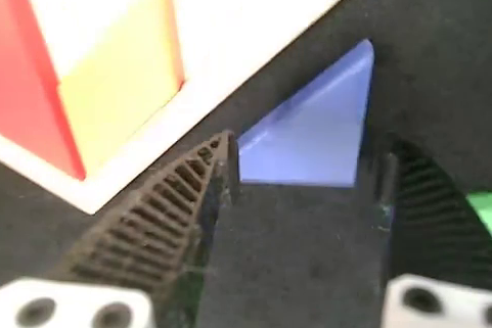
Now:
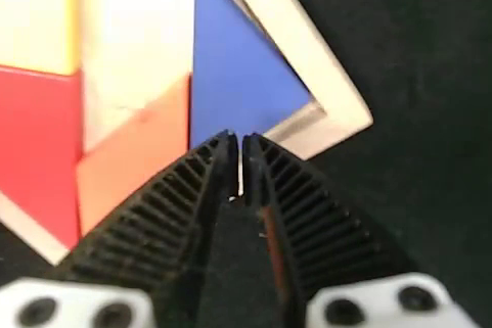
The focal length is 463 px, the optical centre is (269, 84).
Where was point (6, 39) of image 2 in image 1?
out of view
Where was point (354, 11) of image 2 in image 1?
out of view
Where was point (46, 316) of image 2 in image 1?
on the gripper
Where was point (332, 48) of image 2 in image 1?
out of view
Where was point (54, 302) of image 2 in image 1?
on the gripper
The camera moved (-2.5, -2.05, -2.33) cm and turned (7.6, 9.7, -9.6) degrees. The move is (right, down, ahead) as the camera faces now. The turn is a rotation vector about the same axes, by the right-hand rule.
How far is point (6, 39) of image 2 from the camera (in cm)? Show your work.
Same point in image 1: out of view, so can't triangulate
Depth by eye ≈ 13.3 cm
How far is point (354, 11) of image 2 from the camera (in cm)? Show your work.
Same point in image 1: out of view, so can't triangulate
Depth by eye ≈ 13.3 cm
